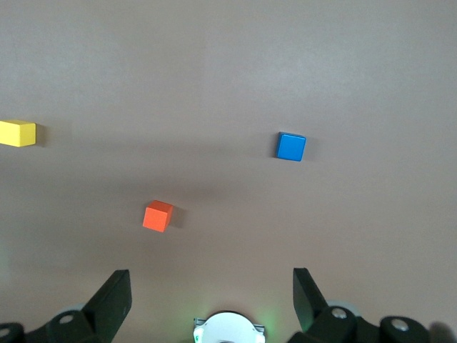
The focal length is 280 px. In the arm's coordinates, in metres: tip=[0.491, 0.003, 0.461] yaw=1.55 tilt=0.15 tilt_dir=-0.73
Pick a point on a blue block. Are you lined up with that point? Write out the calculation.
Blue block: pixel (290, 144)
Where the gripper would land: (244, 151)
Error right in the image ≈ 0.097 m
Error up in the image ≈ 0.021 m
Image right, in the arm's axes = (cos(yaw), sin(yaw)) = (cos(1.55), sin(1.55)) = (0.021, 1.000)
Image up, in the arm's axes = (-sin(yaw), cos(yaw)) = (-1.000, 0.021)
Move = error right * image right + error up * image up = 0.097 * (0.021, 1.000) + 0.021 * (-1.000, 0.021) = (-0.019, 0.097) m
Target = tip + move = (0.491, 0.003) + (-0.019, 0.097) = (0.472, 0.100) m
Length of the move = sqrt((-0.019)^2 + 0.097^2) = 0.099 m
Lined up (within 0.02 m)? 0.099 >= 0.02, so no
